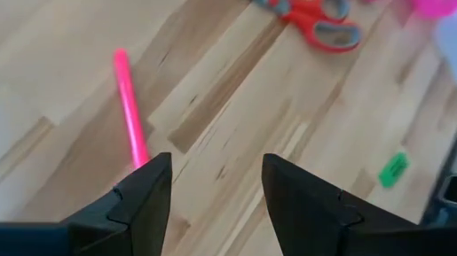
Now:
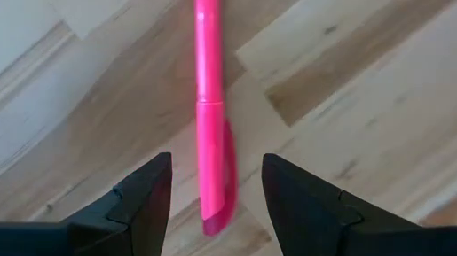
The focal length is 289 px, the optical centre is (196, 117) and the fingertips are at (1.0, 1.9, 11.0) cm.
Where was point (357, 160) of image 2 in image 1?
[225, 165]
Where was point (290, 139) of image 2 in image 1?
[186, 162]
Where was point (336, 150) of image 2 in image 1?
[212, 162]
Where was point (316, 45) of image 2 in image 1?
[188, 108]
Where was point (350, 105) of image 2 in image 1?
[213, 136]
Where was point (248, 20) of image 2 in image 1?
[151, 100]
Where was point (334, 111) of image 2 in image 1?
[205, 140]
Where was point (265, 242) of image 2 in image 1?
[187, 229]
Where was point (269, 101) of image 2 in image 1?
[170, 142]
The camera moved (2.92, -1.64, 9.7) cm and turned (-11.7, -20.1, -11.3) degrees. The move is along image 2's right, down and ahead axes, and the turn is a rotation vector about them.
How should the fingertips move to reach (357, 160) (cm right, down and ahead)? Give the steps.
Same point in image 1: (225, 165)
Lens distortion: small
Corrected for the turn = (225, 165) rotated by (11.7, 20.1, 11.3) degrees = (329, 123)
Shift in y = 123 − 160 = -37 px
Pixels from centre = 123 − 117 = 6 px
Depth = (focal length × move down − pixels from centre × move ahead) / shift = (289 × (-1.64) − 6 × 9.7) / (-37) = (-473.96 − 58.2) / (-37) = -532.16 / (-37) = 14.4 cm
Right of the camera = (x − centre x) × depth / focal length = (357 − 196) × 14.4 / 289 = 8.0 cm
Down from the camera = (y − centre y) × depth / focal length = (160 − 117) × 14.4 / 289 = 2.1 cm
Offset = (right, down, depth) − fingertips = (8.0, 2.1, 14.4) − (1.0, 1.9, 11.0) = (7.0, 0.2, 3.4) cm
Is that point where the fingertips would close? no
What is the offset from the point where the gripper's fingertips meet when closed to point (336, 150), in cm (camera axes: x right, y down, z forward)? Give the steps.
Same point in image 1: (212, 162)
Lens distortion: small
Corrected for the turn = (212, 162) rotated by (11.7, 20.1, 11.3) degrees = (315, 117)
Shift in y = 117 − 150 = -33 px
Pixels from centre = 117 − 117 = 0 px
Depth = (focal length × move down − pixels from centre × move ahead) / shift = (289 × (-1.64) − 0 × 9.7) / (-33) = (-473.96 − 0) / (-33) = -473.96 / (-33) = 14.4 cm
Right of the camera = (x − centre x) × depth / focal length = (336 − 196) × 14.4 / 289 = 7.0 cm
Down from the camera = (y − centre y) × depth / focal length = (150 − 117) × 14.4 / 289 = 1.6 cm
Offset = (right, down, depth) − fingertips = (7.0, 1.6, 14.4) − (1.0, 1.9, 11.0) = (6.0, -0.3, 3.4) cm
Is that point where the fingertips would close? no
